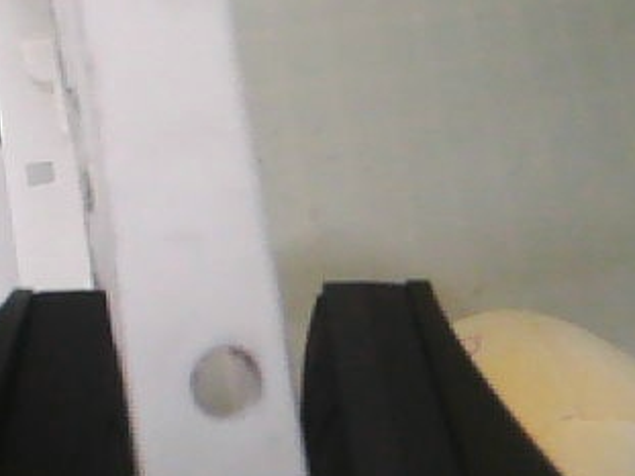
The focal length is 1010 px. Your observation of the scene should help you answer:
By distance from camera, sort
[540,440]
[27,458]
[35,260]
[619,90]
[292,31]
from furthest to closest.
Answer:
[619,90], [292,31], [540,440], [35,260], [27,458]

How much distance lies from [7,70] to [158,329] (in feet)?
0.626

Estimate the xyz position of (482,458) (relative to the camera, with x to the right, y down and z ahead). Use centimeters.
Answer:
(1.3, 1.7, 8.6)

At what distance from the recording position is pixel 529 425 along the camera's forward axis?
0.270 meters

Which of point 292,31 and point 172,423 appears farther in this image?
point 292,31

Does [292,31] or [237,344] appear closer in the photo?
[237,344]

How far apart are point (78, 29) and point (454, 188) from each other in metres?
0.260

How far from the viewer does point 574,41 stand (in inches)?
14.36

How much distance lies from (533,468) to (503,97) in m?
0.281

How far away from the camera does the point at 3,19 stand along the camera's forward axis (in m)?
0.260

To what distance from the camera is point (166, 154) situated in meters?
0.090

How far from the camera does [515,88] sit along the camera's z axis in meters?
0.356

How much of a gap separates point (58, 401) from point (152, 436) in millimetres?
11

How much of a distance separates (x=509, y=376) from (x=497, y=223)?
0.241 feet

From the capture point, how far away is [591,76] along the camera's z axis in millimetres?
365

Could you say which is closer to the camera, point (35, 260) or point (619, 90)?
point (35, 260)

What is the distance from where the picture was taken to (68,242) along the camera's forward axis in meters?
0.243

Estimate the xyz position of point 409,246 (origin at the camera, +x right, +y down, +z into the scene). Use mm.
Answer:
(30, 2, 339)

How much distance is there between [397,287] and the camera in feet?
0.353

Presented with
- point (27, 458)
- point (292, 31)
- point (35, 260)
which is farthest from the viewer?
point (292, 31)

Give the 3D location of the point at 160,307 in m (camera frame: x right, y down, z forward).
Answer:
(-0.014, 0.006, 0.088)

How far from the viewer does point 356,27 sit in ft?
1.112

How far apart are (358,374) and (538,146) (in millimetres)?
275
